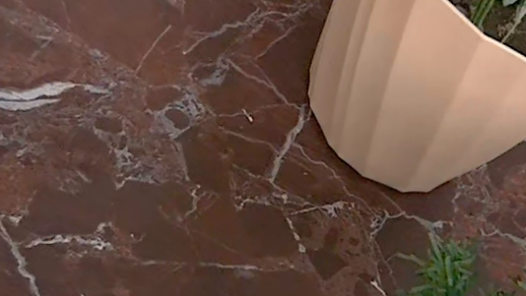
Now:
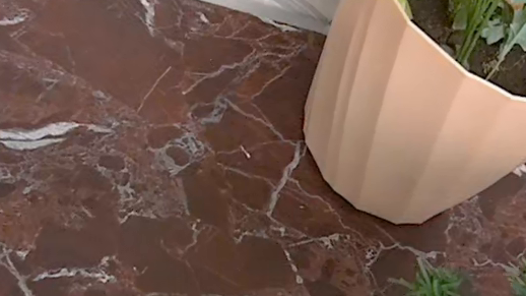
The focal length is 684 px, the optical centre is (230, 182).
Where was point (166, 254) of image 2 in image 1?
[164, 221]
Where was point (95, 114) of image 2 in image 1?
[92, 74]
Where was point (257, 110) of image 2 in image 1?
[260, 71]
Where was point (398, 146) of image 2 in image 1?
[408, 113]
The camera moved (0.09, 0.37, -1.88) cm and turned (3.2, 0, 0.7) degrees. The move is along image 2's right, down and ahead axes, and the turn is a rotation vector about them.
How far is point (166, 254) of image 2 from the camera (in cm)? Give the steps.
In image 1: (164, 221)
Lens distortion: small
With the camera's turn undone = (164, 221) rotated by (-3.2, 0, -0.7) degrees = (164, 260)
Parallax in y = 260 - 254 = 6 px, too small to triangulate
Depth ≈ 49.9 cm
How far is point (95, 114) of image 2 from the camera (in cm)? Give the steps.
In image 1: (92, 74)
Lens distortion: small, but non-square pixels can throw off triangulation
Depth ≈ 54.5 cm
